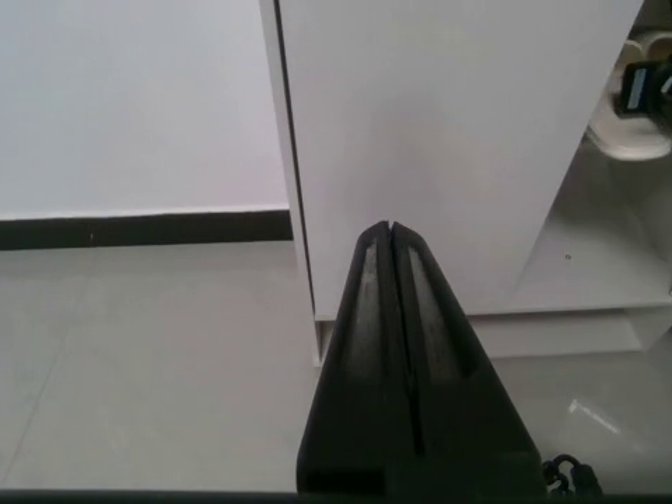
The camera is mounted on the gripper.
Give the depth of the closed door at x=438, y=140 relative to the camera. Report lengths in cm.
33.4 centimetres.
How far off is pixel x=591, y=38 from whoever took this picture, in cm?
28.1 centimetres.
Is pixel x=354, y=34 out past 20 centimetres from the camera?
Yes.
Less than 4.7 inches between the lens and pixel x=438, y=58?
No.
